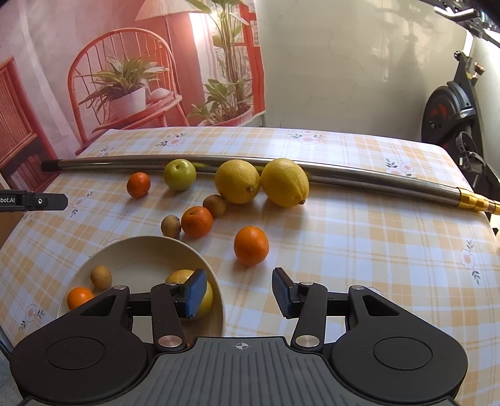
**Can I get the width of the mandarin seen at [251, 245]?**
3.6 cm.

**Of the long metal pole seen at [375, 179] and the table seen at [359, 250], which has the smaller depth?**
The table.

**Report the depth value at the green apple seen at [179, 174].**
31.7 cm.

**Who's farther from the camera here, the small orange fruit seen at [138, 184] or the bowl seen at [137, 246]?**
The small orange fruit.

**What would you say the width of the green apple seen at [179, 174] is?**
4.7 cm.

